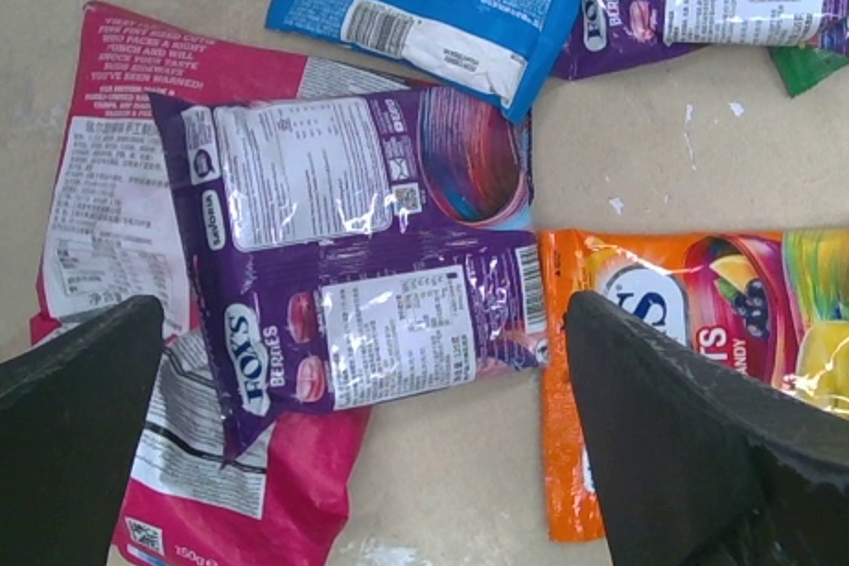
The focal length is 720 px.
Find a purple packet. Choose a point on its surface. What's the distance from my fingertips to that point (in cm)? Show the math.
Where the fingertips would meet: at (361, 309), depth: about 14.8 cm
Purple packet: at (358, 233), depth: about 27.9 cm
Forward = object depth - fingertip depth = 27.9 - 14.8 = 13.1 cm
Right of the fingertips: about -0.9 cm
Down from the fingertips: about -0.8 cm
Straight-line distance = sqrt(forward^2 + right^2 + down^2) = sqrt(13.1^2 + (-0.9)^2 + (-0.8)^2) = 13.2 cm
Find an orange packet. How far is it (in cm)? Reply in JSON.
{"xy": [831, 316], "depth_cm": 29.6}
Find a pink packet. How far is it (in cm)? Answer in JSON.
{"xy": [242, 533], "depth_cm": 24.9}
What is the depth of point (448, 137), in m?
0.30
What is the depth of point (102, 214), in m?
0.30
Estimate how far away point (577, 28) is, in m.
0.33
